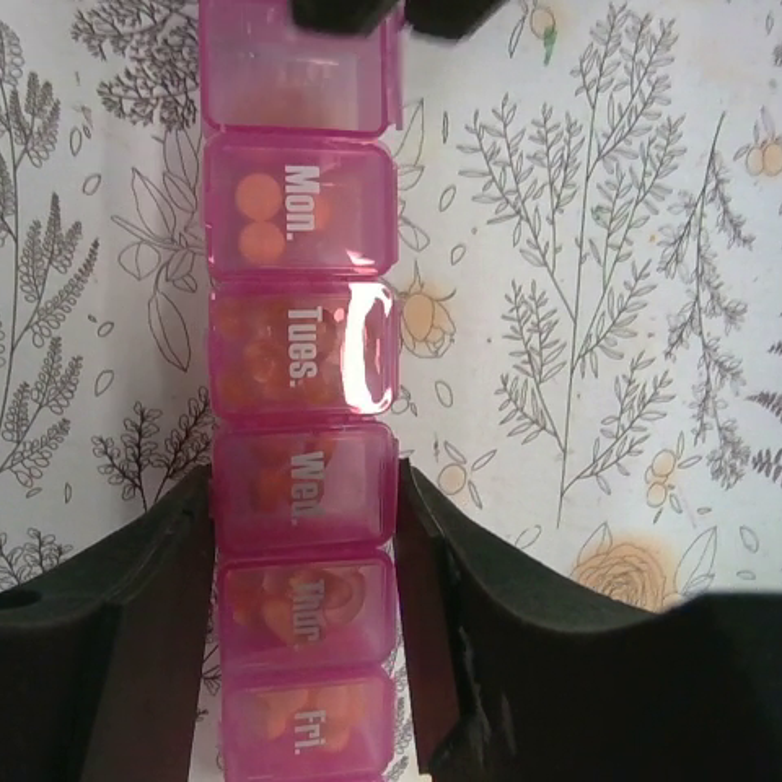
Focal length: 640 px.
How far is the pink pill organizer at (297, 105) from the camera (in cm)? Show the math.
Real span ≈ 3.8 cm
Edges: (211, 392), (397, 388)
Span in pixels = sqrt((397 - 211)^2 + (392 - 388)^2) = 186 px
Depth = focal length * real span / span in pixels = 640 * 3.8 / 186 = 13.1 cm
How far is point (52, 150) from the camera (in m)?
0.149
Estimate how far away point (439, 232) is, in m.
0.177
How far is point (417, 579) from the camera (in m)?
0.114
